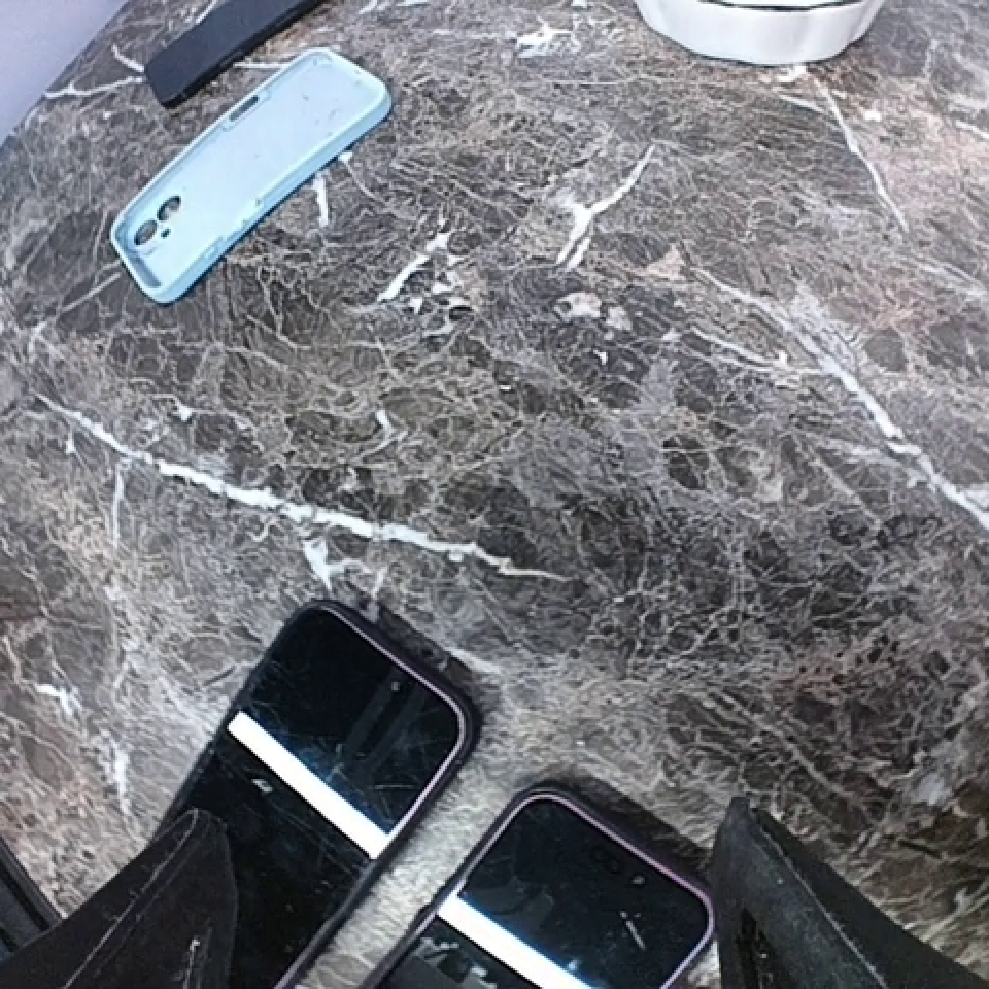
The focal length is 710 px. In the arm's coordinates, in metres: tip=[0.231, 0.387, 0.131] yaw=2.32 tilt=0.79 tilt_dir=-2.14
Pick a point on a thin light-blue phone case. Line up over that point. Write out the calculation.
Thin light-blue phone case: pixel (318, 104)
Where the gripper would land: (565, 784)
Offset right in the picture ≈ -0.108 m
Offset up in the picture ≈ 0.305 m
Picture right, in the arm's axes = (cos(yaw), sin(yaw)) = (cos(2.32), sin(2.32)) = (-0.681, 0.732)
Picture up, in the arm's axes = (-sin(yaw), cos(yaw)) = (-0.732, -0.681)
Move = offset right * picture right + offset up * picture up = -0.108 * (-0.681, 0.732) + 0.305 * (-0.732, -0.681) = (-0.150, -0.287) m
Goal = tip + move = (0.231, 0.387) + (-0.150, -0.287) = (0.081, 0.100) m
Length of the move = sqrt((-0.150)^2 + (-0.287)^2) = 0.324 m
Lined up already (within 0.02 m)? 0.324 >= 0.02, so no
